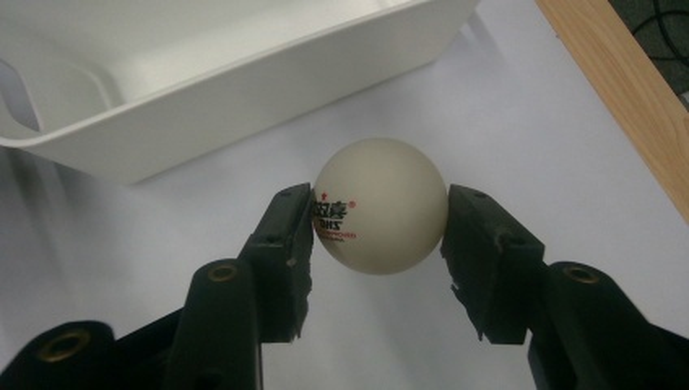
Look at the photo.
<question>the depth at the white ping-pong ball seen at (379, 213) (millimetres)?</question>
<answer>About 79 millimetres.</answer>
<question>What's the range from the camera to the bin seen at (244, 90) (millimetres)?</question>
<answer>Maybe 185 millimetres.</answer>
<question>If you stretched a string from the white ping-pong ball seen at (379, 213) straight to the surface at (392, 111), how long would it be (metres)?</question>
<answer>About 0.209 metres apart.</answer>
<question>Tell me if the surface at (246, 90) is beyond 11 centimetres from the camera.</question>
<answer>yes</answer>
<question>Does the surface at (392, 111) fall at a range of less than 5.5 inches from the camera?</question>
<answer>no</answer>
